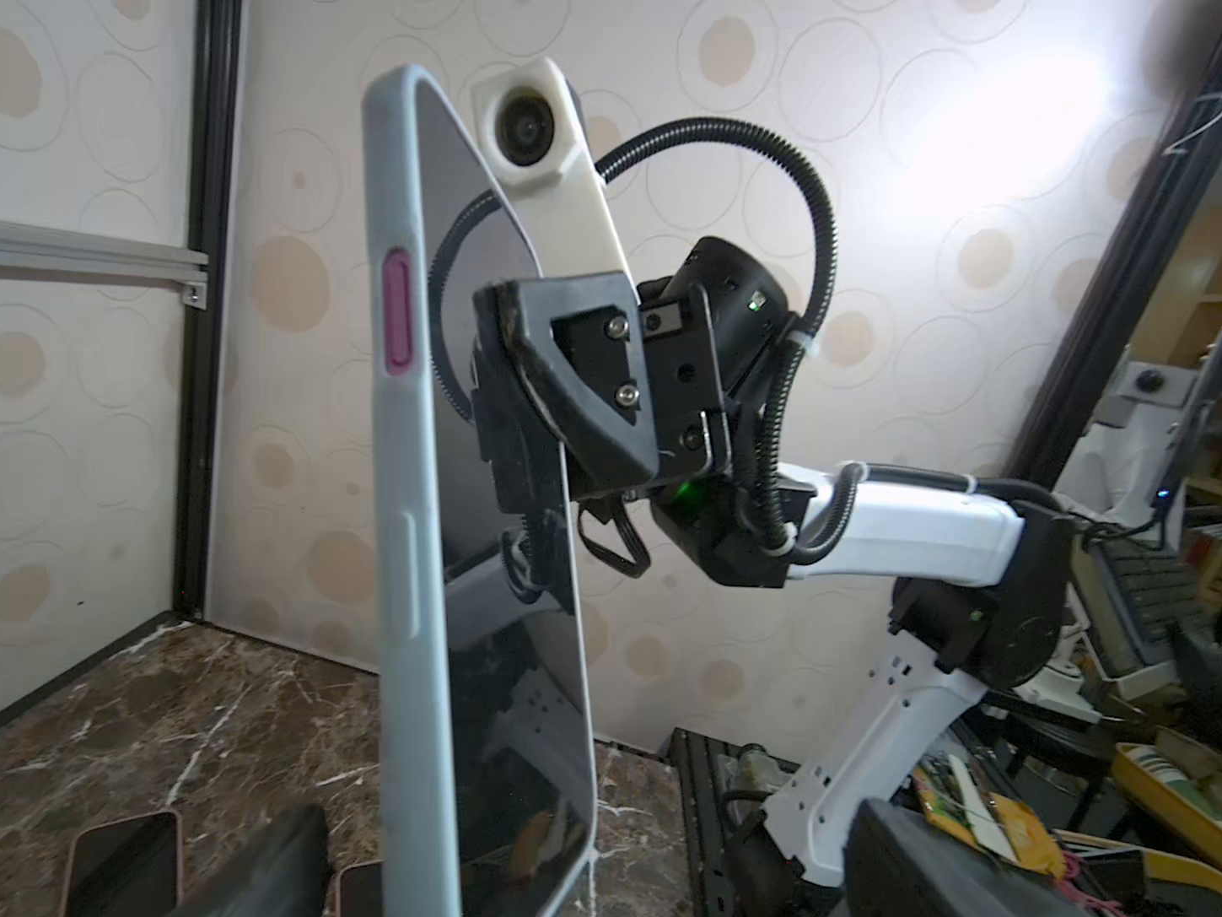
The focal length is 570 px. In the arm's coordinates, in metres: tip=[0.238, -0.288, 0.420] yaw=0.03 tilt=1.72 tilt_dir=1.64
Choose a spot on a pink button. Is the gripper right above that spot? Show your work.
Pink button: at (395, 268)
Going straight down, the gripper lands at: (554, 909)
Error right in the picture ≈ -0.050 m
Error up in the picture ≈ 0.028 m
Picture right, in the arm's axes = (cos(yaw), sin(yaw)) = (cos(0.03), sin(0.03)) = (1.000, 0.030)
Picture up, in the arm's axes = (-sin(yaw), cos(yaw)) = (-0.030, 1.000)
Move = error right * picture right + error up * picture up = -0.050 * (1.000, 0.030) + 0.028 * (-0.030, 1.000) = (-0.051, 0.026) m
Target = tip + move = (0.238, -0.288) + (-0.051, 0.026) = (0.187, -0.262) m
Distance to move = sqrt((-0.051)^2 + 0.026^2) = 0.057 m
Lined up (within 0.02 m)? 0.057 >= 0.02, so no
